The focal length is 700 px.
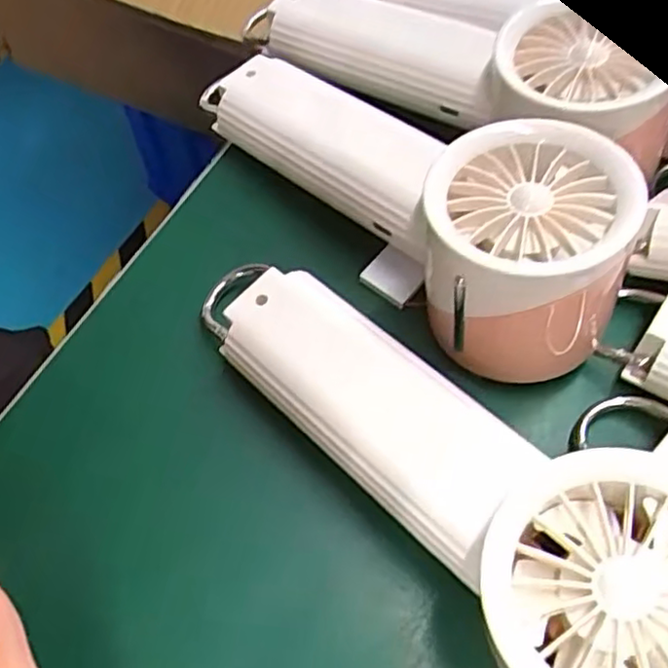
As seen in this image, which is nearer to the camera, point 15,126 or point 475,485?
point 475,485

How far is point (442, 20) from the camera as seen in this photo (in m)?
0.297

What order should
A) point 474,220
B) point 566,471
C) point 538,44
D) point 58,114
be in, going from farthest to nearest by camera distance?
point 58,114 → point 538,44 → point 474,220 → point 566,471

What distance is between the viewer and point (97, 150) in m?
1.144

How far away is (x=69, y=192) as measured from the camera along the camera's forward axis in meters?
1.251

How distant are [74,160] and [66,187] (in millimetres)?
69

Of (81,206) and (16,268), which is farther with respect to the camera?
(16,268)

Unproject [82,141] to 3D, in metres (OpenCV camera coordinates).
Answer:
(-0.418, -0.320, 1.160)

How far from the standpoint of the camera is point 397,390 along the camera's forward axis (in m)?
0.205

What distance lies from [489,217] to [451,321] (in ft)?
0.119

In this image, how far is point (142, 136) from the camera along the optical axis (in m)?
1.034

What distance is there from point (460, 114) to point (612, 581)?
18.4cm

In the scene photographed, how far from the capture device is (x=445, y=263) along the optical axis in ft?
0.672

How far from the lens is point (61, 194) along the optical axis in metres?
1.258

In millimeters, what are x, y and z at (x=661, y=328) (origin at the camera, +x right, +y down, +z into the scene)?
(106, -2, 225)

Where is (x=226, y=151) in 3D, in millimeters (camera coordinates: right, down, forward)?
(-46, -78, 297)

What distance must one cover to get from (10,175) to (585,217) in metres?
1.319

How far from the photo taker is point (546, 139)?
222mm

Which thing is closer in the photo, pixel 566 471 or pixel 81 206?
pixel 566 471

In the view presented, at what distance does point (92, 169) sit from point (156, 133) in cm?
24.3

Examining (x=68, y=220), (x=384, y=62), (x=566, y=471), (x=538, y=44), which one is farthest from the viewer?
(x=68, y=220)

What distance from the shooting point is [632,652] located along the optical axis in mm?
157

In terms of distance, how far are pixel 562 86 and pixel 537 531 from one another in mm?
154
